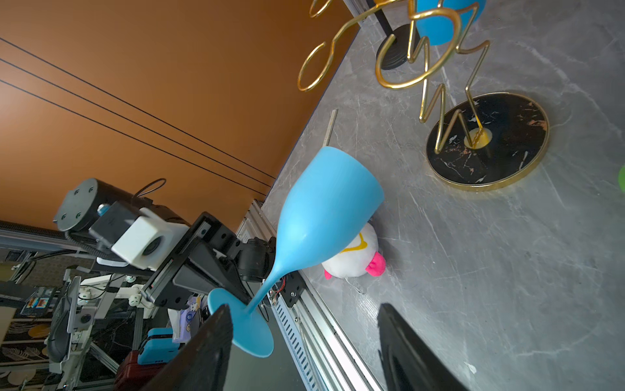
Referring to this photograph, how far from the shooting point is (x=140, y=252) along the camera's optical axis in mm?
174

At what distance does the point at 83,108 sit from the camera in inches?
20.41

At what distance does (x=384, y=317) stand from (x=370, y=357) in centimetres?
37.2

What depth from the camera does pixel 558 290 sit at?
0.843 feet

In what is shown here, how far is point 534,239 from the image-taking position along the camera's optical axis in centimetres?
28.3

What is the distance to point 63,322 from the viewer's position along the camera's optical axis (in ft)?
1.75

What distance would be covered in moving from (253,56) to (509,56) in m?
0.60

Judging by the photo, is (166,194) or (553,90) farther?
(166,194)

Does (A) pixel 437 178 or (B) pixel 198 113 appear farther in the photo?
(B) pixel 198 113

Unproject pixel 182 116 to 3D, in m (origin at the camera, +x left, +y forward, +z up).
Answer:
(0.349, 0.623, 0.193)

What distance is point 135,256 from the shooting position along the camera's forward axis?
0.17 metres

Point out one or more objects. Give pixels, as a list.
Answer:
- gold wire wine glass rack (500,142)

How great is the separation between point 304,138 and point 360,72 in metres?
0.25

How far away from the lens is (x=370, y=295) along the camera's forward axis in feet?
1.34

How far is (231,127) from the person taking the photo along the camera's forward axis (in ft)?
2.29

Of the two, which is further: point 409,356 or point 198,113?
point 198,113

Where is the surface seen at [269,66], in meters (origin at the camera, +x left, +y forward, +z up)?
(0.110, 0.685, 0.358)

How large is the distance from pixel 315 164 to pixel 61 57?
2.117 ft
